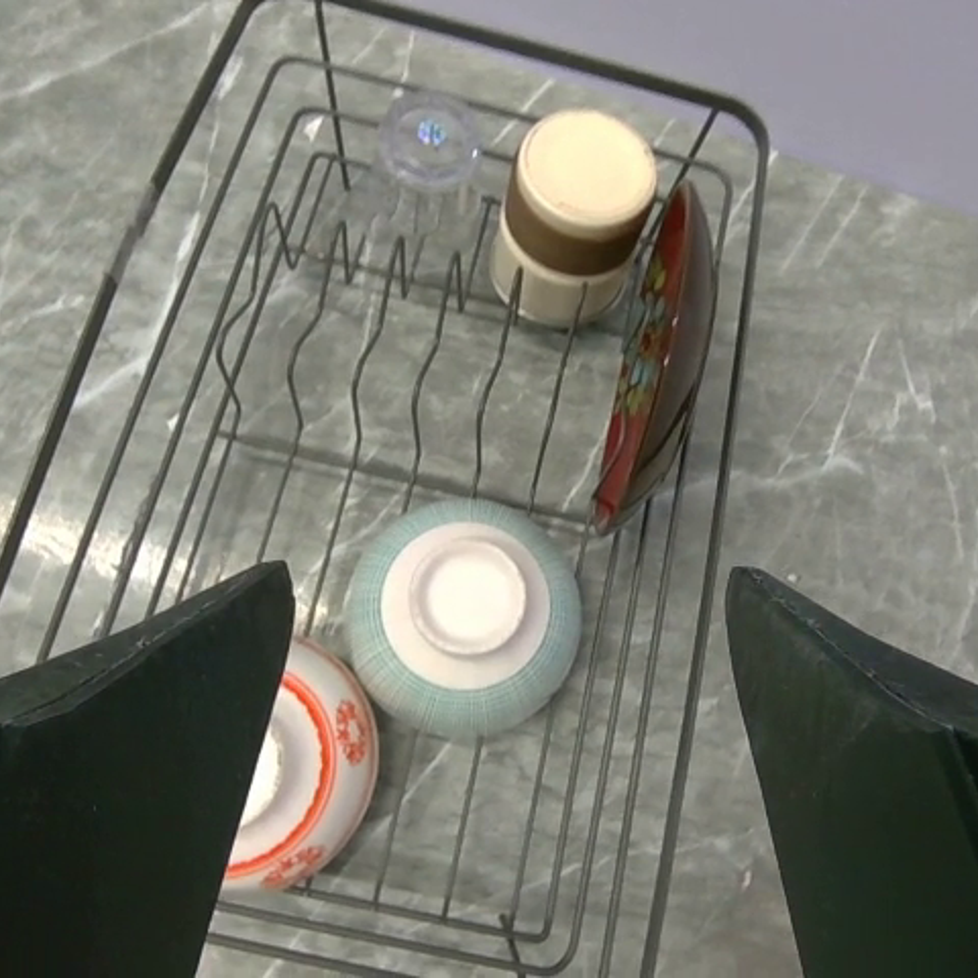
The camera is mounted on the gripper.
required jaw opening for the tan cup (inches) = 2.5
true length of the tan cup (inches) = 4.2
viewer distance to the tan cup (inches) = 14.1
